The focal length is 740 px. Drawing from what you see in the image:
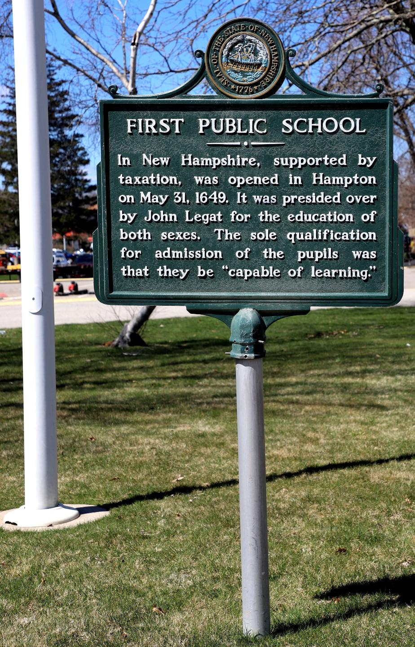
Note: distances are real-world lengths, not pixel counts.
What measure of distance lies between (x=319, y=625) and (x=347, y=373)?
6590 millimetres

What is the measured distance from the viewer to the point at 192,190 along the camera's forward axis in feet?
11.7

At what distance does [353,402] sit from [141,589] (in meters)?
4.71

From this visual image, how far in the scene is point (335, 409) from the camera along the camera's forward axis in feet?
26.2

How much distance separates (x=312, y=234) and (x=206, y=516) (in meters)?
2.37

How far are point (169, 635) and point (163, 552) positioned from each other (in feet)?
3.25

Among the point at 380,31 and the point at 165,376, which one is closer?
the point at 165,376

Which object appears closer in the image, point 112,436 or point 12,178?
point 112,436

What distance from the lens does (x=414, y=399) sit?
834cm

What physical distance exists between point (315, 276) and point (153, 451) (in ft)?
11.6

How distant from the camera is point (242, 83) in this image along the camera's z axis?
11.3ft

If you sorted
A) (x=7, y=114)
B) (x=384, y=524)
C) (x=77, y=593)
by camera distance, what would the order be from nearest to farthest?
(x=77, y=593) < (x=384, y=524) < (x=7, y=114)

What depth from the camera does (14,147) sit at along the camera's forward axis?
56.6m

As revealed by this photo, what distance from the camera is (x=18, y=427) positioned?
761cm

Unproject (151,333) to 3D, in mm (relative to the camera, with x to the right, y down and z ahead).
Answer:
(-1143, 202, 15172)

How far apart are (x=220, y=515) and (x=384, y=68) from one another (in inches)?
478

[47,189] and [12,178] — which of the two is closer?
[47,189]

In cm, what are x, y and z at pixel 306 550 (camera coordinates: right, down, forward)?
(60, 137, 448)

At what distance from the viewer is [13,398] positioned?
904cm

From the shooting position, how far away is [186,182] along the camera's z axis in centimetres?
357

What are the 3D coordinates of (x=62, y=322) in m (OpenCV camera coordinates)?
(-3.35, -0.03, 17.19)

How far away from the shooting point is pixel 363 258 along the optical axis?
3.53 meters

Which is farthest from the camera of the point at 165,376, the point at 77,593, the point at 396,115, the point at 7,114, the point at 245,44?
the point at 7,114
